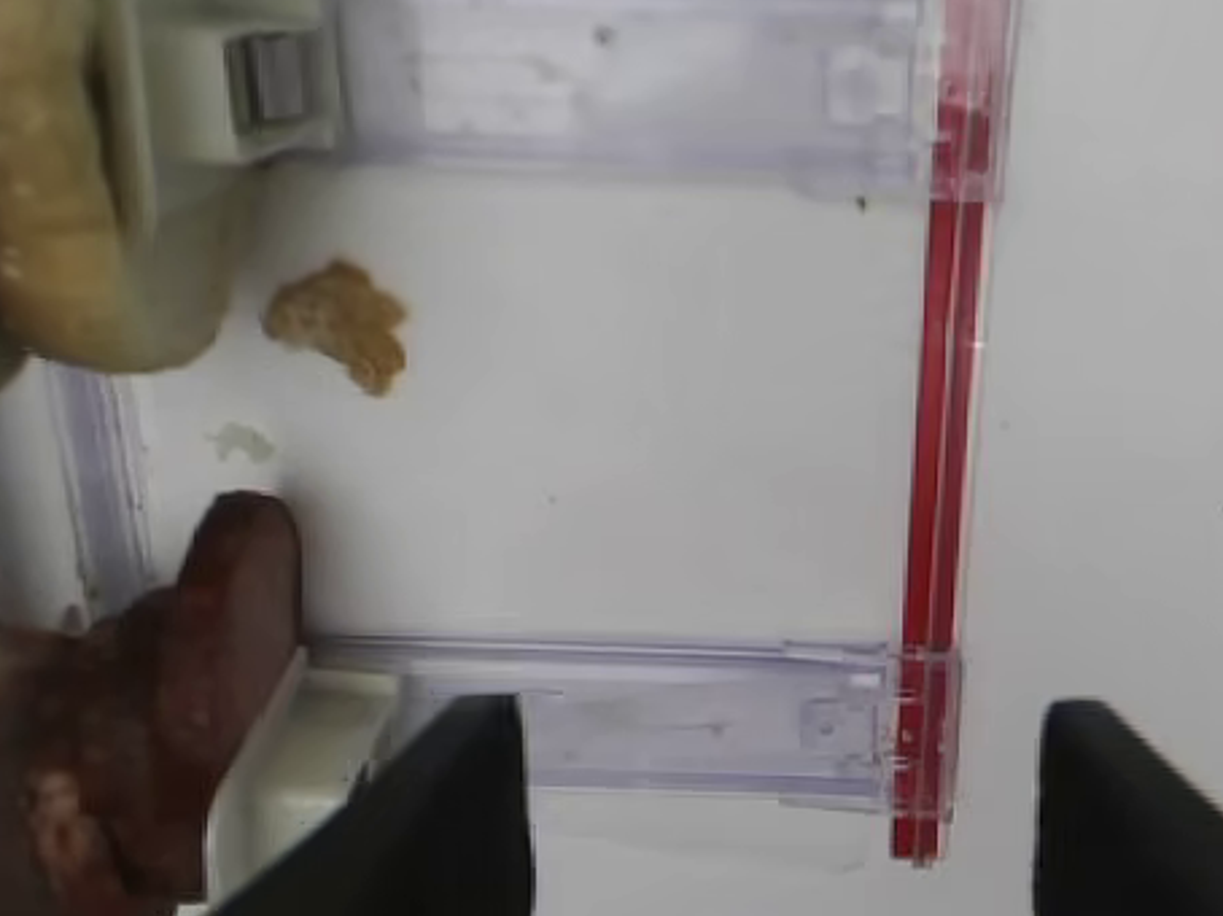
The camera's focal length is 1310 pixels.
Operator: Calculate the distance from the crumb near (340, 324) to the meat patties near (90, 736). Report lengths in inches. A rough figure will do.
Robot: 3 inches
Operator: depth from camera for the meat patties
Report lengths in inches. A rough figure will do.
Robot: 9 inches
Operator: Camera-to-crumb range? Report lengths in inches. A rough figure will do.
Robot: 10 inches
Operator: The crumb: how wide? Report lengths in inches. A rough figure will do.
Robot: 1 inch
